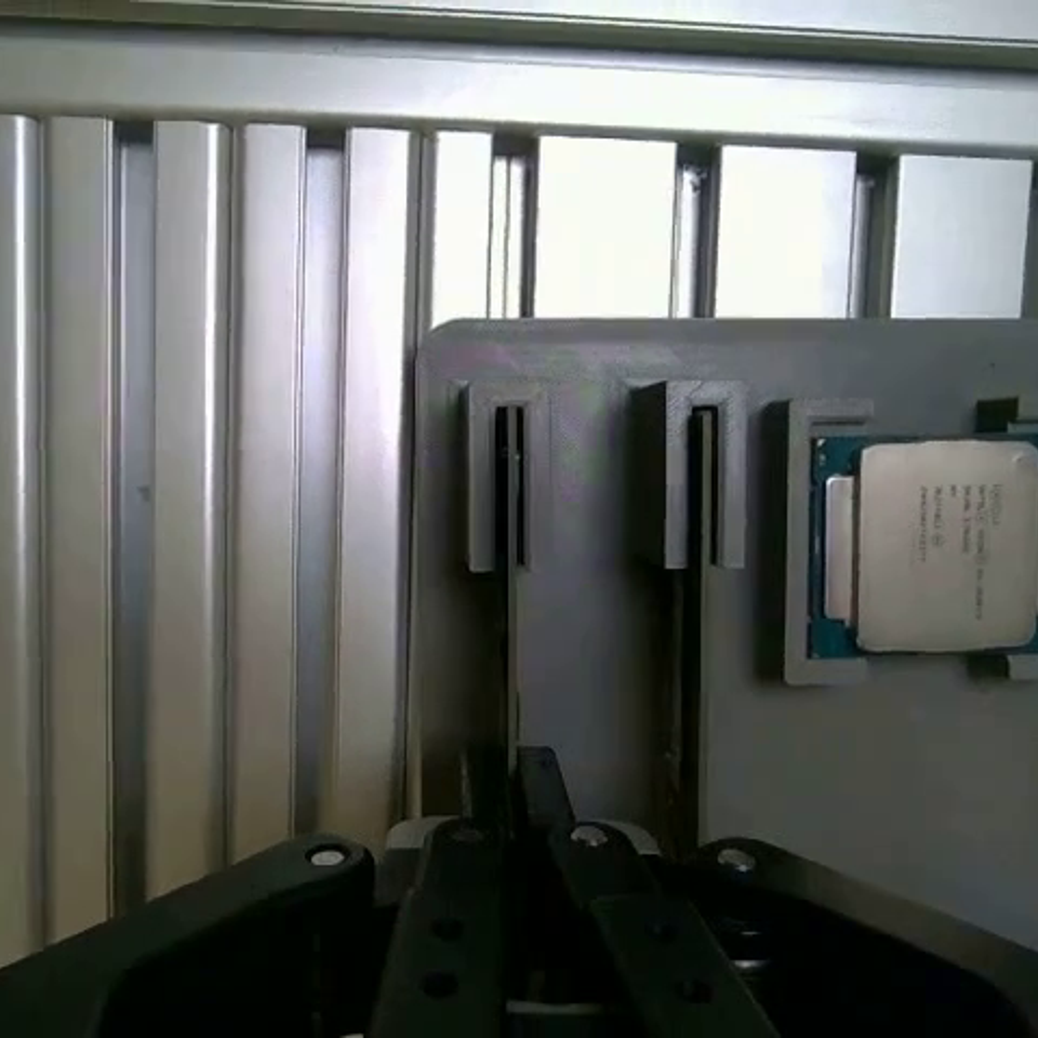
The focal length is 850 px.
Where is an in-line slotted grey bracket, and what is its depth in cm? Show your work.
Location: (664, 405)
Opposite edges: (688, 381), (688, 550)
Apparent size = 550 − 381 = 169 px
True size ≈ 3.1 cm
Distance = focal length × true size ÷ apparent size = 850 × 3.1 ÷ 169 = 15.6 cm
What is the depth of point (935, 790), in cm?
18.4
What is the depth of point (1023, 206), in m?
0.186
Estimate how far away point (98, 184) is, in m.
0.177
